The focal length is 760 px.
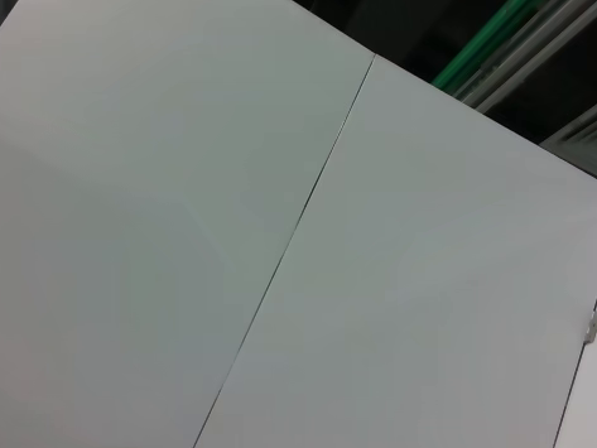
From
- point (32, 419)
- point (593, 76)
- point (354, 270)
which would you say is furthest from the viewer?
point (593, 76)

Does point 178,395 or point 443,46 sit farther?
point 443,46

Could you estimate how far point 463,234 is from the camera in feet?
3.208

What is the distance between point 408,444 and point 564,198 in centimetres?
40.4

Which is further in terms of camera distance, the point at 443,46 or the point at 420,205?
the point at 443,46

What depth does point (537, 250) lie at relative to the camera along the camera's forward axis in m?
1.005

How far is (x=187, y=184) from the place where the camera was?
0.878 meters

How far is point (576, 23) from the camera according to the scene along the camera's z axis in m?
2.567

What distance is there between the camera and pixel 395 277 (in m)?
0.930

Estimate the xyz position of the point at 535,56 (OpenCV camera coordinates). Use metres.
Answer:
(0.829, -0.586, 2.755)

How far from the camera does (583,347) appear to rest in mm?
984

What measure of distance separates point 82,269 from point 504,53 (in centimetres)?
237.9

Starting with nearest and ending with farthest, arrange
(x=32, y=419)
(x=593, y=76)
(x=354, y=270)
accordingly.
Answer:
(x=32, y=419) → (x=354, y=270) → (x=593, y=76)

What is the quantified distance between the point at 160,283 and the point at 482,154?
463mm

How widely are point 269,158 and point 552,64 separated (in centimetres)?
244.2

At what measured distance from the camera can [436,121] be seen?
3.326 feet

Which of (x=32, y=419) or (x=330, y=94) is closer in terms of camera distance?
(x=32, y=419)

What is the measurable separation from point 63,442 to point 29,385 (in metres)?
0.066

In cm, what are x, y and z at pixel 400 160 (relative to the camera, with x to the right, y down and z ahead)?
(13.0, -8.0, 98.0)

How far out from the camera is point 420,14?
3.057m

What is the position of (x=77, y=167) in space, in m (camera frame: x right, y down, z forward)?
(-0.244, -0.063, 0.841)

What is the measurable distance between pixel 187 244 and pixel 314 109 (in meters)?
0.245

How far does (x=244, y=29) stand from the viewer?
963 mm
